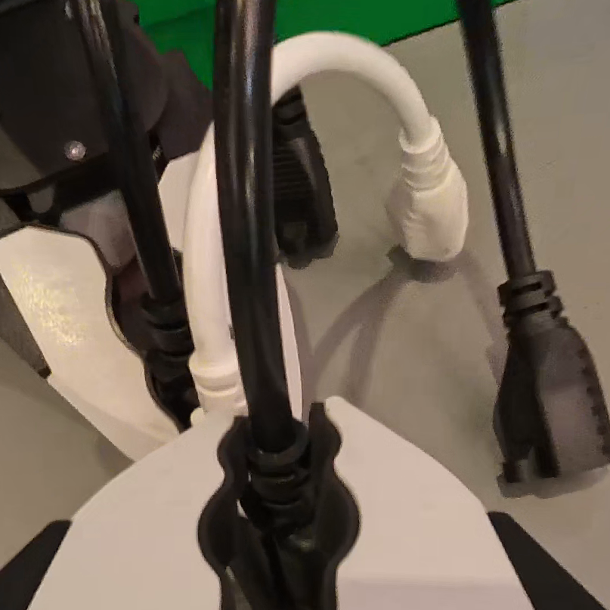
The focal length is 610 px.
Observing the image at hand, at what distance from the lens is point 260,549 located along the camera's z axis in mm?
158

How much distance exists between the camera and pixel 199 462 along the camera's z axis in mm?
103

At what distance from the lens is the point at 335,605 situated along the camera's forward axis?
72 millimetres

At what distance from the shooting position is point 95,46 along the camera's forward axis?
4.87 inches

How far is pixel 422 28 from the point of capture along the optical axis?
1.367ft

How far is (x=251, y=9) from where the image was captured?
9.4 centimetres

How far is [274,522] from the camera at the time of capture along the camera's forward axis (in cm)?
12.4

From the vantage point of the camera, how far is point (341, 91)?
1.266 ft

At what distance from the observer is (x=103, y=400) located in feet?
0.553
